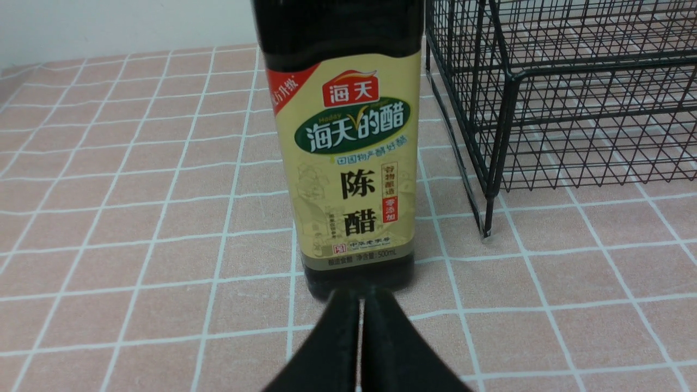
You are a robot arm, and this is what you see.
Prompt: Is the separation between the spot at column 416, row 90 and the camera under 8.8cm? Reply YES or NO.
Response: NO

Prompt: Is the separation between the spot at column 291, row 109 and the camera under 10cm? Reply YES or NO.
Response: NO

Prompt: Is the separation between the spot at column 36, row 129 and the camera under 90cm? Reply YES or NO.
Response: YES

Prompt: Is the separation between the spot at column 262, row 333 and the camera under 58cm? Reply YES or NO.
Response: YES

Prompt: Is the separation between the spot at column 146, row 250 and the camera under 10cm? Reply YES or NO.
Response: NO

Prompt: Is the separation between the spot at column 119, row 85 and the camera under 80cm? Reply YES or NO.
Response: YES

